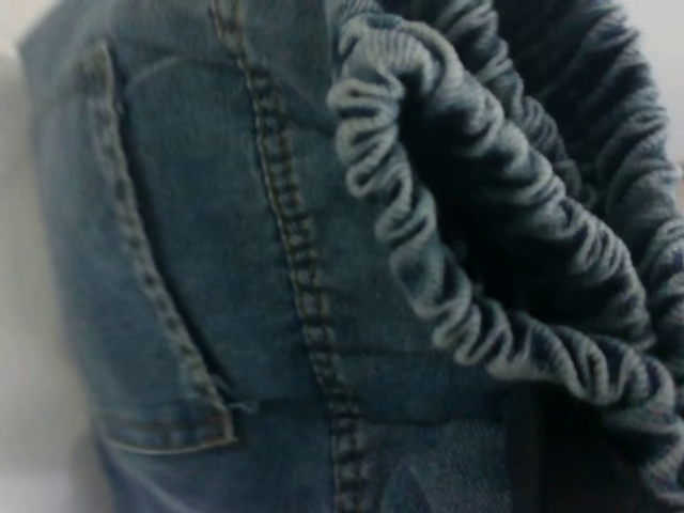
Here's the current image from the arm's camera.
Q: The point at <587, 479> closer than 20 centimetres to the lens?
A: Yes.
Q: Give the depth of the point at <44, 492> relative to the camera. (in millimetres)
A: Looks like 281 millimetres.
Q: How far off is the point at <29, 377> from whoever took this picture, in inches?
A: I'd estimate 11.1 inches.
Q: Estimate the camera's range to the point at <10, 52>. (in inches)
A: It's about 11.3 inches away.
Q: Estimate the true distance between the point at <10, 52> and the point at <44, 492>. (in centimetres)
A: I'd say 19.0 centimetres.
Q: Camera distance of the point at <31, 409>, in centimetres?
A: It's about 28.1 centimetres away.
